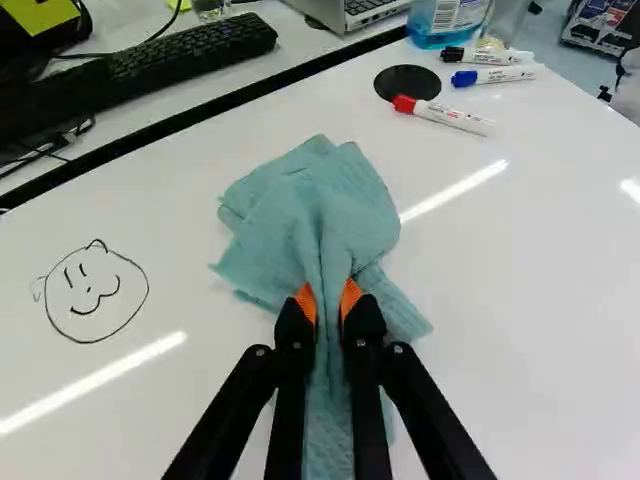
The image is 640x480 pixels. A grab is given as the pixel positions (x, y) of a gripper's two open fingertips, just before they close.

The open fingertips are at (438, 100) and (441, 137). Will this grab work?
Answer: Yes

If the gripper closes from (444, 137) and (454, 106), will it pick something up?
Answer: Yes

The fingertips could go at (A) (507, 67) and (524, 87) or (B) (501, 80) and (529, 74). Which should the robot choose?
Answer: A

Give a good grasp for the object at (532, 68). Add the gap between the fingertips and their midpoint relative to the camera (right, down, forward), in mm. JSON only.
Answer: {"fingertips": [[492, 67], [508, 92]], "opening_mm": 57, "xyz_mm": [230, -228, 313]}

